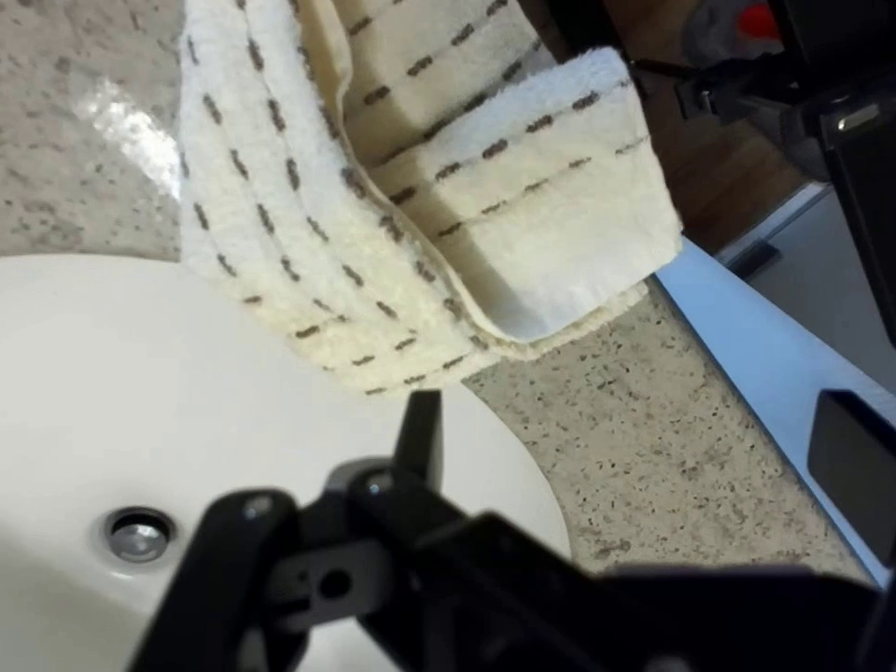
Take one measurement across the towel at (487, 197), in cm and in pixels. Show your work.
Actual size ~ 17.6 cm
Edges: (181, 197), (668, 197)
Size in the image = 668 - 181 = 487 px
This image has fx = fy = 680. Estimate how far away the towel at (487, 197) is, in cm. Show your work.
Distance from the camera = focal length * actual size / size in the image = 680 * 17.6 / 487 = 24.6 cm
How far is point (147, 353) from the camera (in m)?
0.292
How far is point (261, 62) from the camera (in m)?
0.209
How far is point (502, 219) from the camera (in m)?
0.258
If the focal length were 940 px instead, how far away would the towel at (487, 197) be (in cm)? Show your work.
Distance from the camera = focal length * actual size / size in the image = 940 * 17.6 / 487 = 34.0 cm
